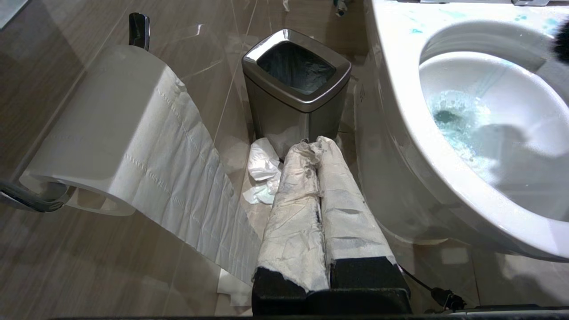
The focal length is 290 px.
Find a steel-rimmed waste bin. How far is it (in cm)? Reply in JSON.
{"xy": [295, 70], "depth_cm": 74.6}
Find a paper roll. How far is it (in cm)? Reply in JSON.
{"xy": [127, 148], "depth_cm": 16.6}
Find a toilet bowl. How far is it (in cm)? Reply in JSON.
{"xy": [463, 94], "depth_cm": 62.3}
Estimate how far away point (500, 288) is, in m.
0.681
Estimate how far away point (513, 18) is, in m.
0.535
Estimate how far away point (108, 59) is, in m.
0.193
